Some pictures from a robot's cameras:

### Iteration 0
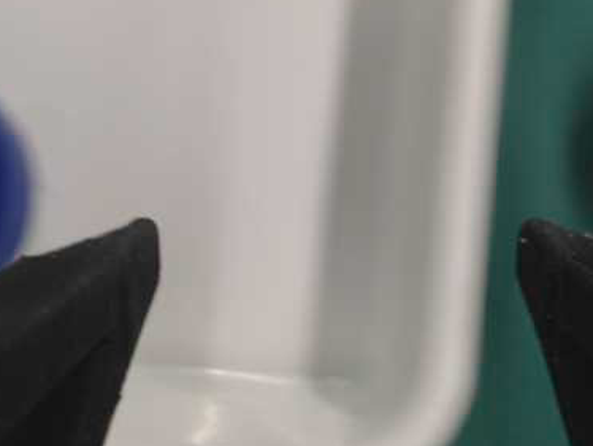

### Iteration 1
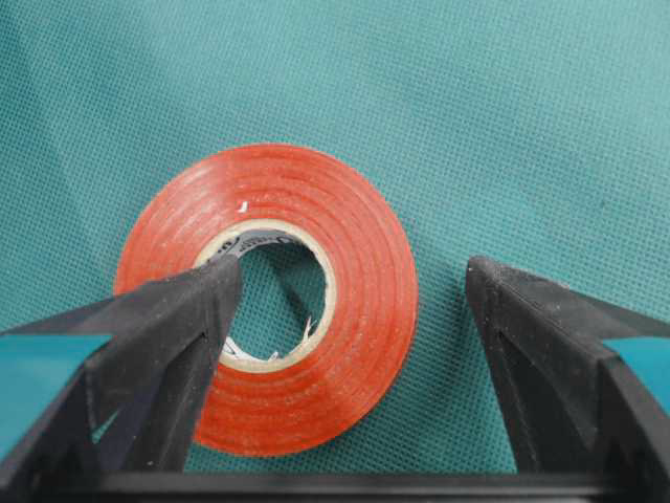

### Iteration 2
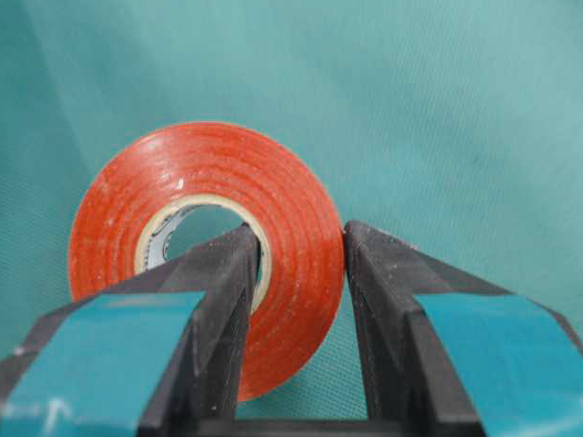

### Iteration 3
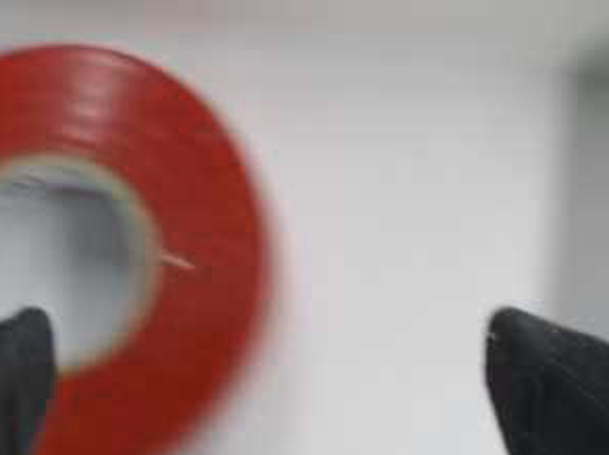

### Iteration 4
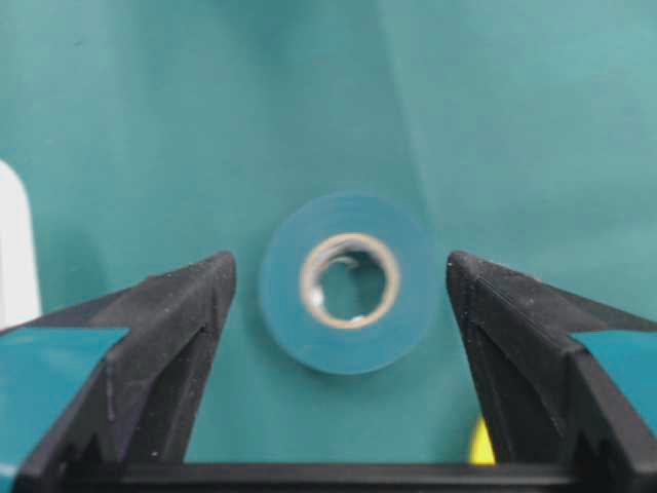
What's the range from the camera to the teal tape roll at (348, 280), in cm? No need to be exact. 27
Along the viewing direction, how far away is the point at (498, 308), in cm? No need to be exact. 13
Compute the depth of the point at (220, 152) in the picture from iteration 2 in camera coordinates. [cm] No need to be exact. 14
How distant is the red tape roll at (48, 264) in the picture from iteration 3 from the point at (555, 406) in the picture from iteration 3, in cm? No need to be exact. 11
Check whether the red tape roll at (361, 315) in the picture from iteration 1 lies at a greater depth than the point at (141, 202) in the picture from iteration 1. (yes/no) No.
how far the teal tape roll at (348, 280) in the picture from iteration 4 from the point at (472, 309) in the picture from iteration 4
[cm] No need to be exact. 13
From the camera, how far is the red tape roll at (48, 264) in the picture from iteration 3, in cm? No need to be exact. 22
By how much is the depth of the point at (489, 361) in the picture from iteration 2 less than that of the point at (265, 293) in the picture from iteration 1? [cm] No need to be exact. 10
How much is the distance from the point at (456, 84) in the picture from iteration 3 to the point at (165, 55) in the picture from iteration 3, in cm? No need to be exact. 5
